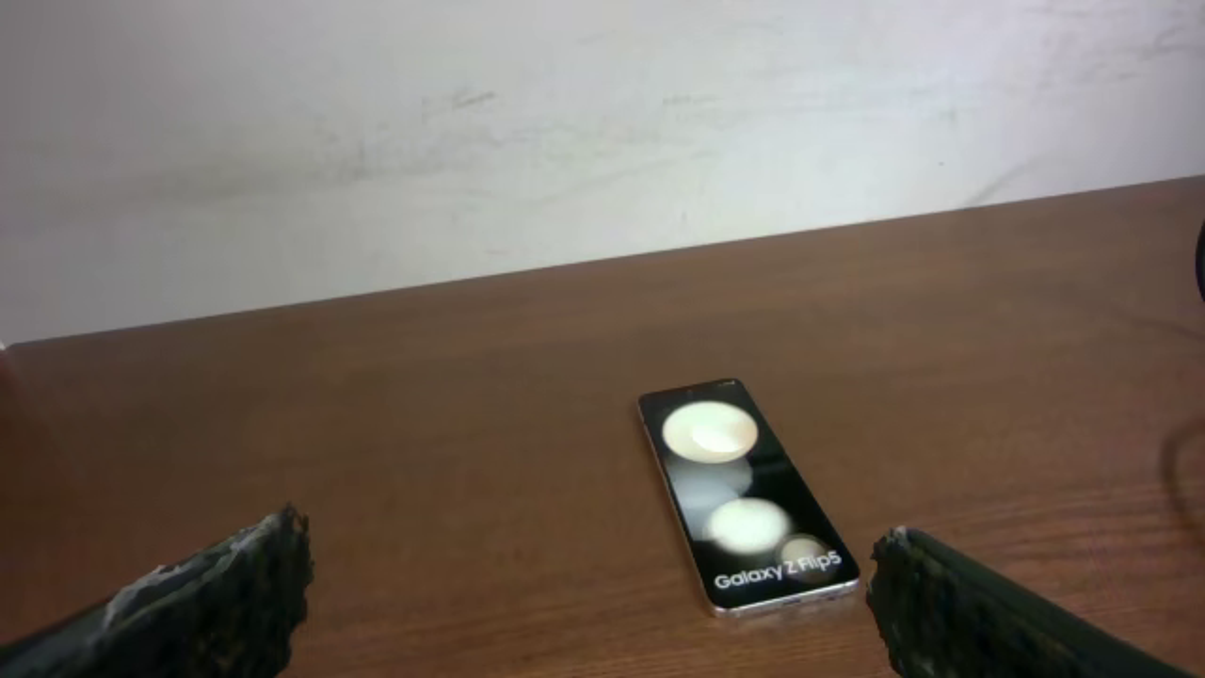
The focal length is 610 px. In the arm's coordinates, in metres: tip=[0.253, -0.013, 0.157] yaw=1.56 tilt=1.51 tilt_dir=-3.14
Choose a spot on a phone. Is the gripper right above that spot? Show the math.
Phone: pixel (772, 556)
Spot straight below the gripper: below the image
Error right in the image ≈ 0.059 m
Error up in the image ≈ 0.134 m
Image right, in the arm's axes = (cos(yaw), sin(yaw)) = (cos(1.56), sin(1.56)) = (0.011, 1.000)
Image up, in the arm's axes = (-sin(yaw), cos(yaw)) = (-1.000, 0.011)
Move = error right * image right + error up * image up = 0.059 * (0.011, 1.000) + 0.134 * (-1.000, 0.011) = (-0.133, 0.060) m
Goal = tip + move = (0.253, -0.013) + (-0.133, 0.060) = (0.120, 0.047) m
Distance to move = sqrt((-0.133)^2 + 0.060^2) = 0.146 m
Lined up (within 0.02 m)? 0.146 >= 0.02, so no
